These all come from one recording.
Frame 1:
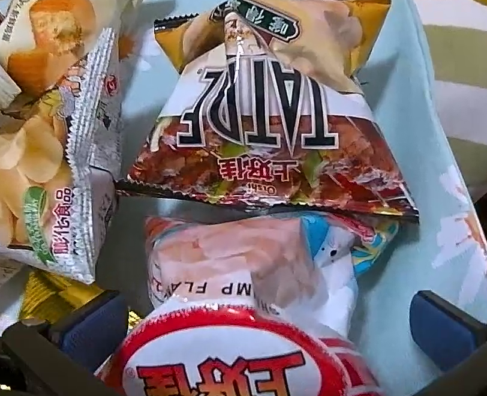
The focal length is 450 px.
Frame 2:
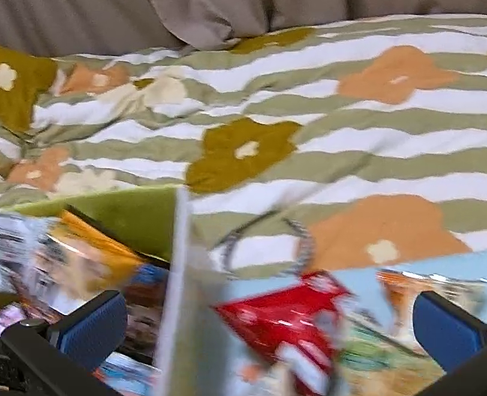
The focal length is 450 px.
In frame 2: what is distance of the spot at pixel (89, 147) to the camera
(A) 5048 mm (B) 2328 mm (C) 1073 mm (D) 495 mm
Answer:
(C)
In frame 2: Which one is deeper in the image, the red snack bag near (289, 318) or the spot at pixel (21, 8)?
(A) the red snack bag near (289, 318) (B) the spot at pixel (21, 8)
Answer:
(B)
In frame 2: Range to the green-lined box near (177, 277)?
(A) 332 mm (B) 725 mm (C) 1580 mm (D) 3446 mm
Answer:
(A)
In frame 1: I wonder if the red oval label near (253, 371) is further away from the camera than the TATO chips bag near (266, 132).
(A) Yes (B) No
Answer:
(B)
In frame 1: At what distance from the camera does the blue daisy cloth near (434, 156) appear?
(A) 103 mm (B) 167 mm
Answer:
(B)
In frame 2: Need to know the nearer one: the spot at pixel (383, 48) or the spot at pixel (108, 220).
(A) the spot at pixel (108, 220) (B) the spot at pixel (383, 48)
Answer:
(A)
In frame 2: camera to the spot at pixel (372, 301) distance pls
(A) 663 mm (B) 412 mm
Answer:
(B)
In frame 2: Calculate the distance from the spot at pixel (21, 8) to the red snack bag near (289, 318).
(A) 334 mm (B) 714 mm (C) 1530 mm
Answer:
(C)
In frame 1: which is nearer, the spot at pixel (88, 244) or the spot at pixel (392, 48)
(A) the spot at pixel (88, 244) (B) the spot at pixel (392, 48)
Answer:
(A)
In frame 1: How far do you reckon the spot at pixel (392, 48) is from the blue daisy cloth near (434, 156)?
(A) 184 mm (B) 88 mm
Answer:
(B)
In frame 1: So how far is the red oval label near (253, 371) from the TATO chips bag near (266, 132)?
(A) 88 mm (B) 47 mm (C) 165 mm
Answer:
(A)
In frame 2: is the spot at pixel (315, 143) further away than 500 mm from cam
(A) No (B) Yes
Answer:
(B)
